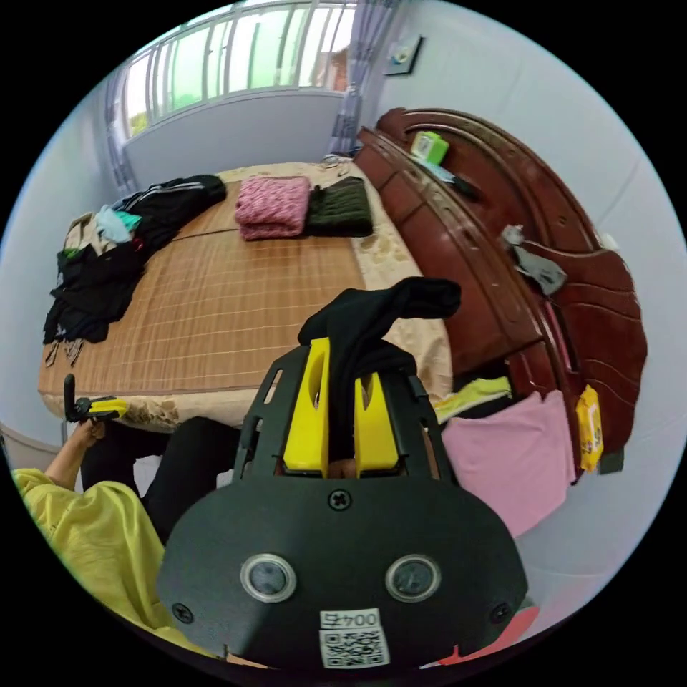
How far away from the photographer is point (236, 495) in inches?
1.70

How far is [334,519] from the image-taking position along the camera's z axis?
0.133 ft

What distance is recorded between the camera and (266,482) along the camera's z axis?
48 mm

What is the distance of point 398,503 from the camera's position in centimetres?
4.3

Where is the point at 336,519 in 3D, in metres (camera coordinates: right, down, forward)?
(-0.002, 0.044, 0.040)

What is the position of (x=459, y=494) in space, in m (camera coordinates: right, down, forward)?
(0.034, 0.042, 0.043)

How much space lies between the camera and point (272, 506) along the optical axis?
4.2 centimetres

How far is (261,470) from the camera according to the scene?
0.056 m

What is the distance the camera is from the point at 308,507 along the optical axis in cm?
4.3

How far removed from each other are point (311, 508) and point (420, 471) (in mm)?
37

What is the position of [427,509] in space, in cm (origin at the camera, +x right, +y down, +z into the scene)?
(2.2, 4.3, 4.1)

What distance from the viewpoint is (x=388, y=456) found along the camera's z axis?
62 millimetres

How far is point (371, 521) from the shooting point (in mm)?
40
